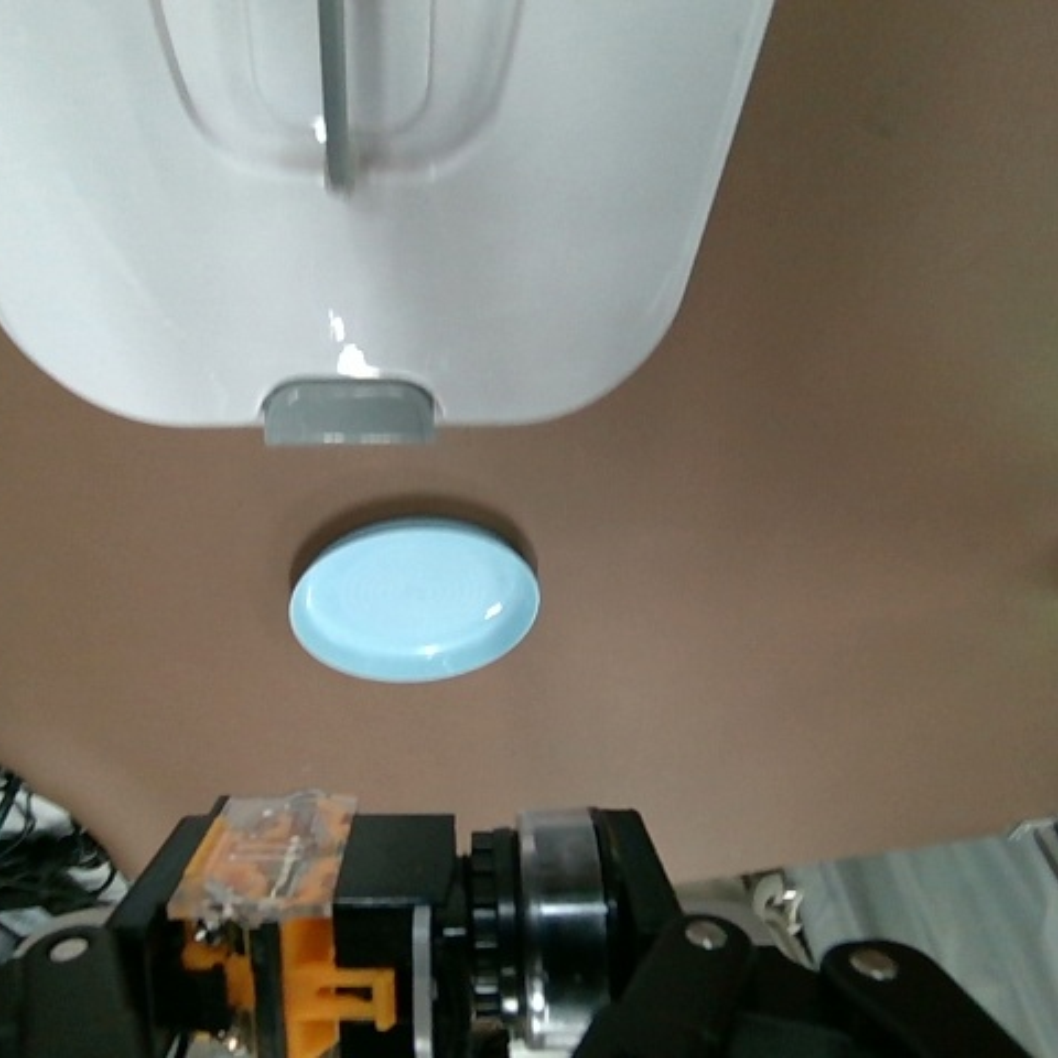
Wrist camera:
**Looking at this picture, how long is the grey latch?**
6.4cm

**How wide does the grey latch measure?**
2.5cm

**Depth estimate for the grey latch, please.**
31.6cm

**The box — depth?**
26.3cm

